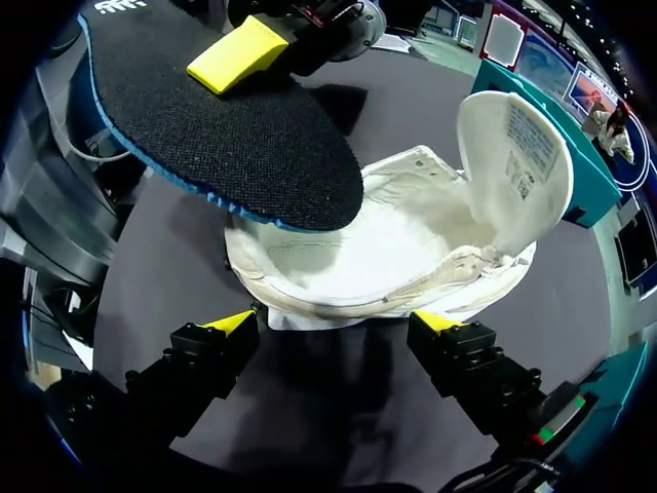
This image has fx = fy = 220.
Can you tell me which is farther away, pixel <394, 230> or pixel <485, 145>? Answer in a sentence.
Depth comparison of pixel <394, 230> and pixel <485, 145>: the farther is pixel <394, 230>.
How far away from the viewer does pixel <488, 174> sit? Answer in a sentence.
The depth of pixel <488, 174> is 107 millimeters.
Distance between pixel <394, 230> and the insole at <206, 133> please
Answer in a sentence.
The estimated distance from the insole at <206, 133> to pixel <394, 230> is 154 millimeters.
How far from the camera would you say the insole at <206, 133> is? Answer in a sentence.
The insole at <206, 133> lies at roughly 58 millimeters from the camera.
